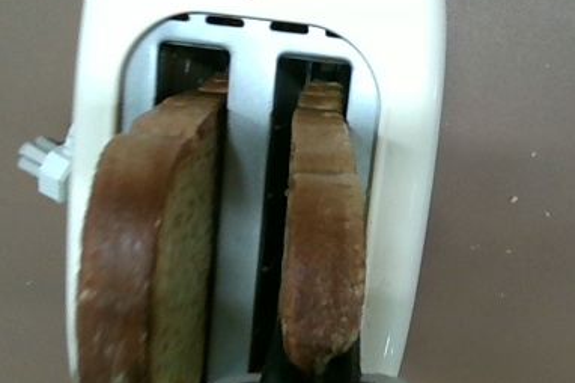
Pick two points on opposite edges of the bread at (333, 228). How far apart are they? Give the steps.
Real size ≈ 1.9 cm
Edges: (286, 225), (364, 231)
Apparent size = √((364 - 286)² + (231 - 225)²) = 78 px
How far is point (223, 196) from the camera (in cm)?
20.4
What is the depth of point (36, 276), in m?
0.380
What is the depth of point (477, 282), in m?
0.366
